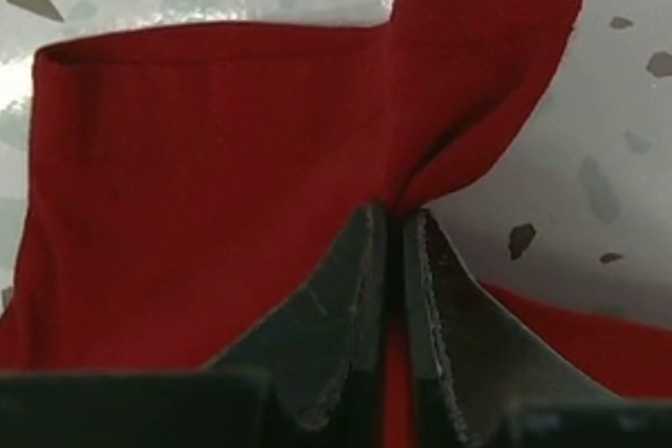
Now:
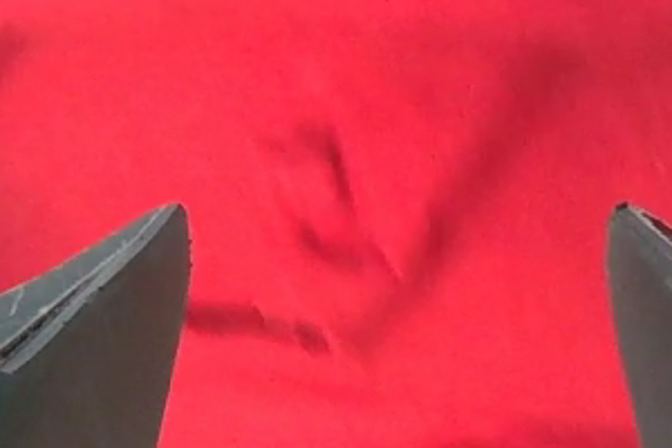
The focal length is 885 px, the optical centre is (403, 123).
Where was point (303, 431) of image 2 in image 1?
out of view
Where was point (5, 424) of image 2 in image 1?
on the gripper
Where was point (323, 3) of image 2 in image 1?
out of view
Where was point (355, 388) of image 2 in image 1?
out of view
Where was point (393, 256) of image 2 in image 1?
out of view
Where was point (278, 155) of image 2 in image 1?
out of view
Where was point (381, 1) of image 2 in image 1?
out of view
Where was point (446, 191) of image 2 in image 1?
out of view
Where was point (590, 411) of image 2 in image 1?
out of view
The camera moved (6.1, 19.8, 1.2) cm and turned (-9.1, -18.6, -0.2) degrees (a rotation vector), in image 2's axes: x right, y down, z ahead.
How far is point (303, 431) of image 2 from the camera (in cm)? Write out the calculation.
Match in image 1: out of view, so can't triangulate
Estimated depth ~ 36.4 cm
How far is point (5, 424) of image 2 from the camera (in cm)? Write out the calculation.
Match in image 1: it moves with the camera, so can't triangulate
Estimated depth ~ 8.1 cm
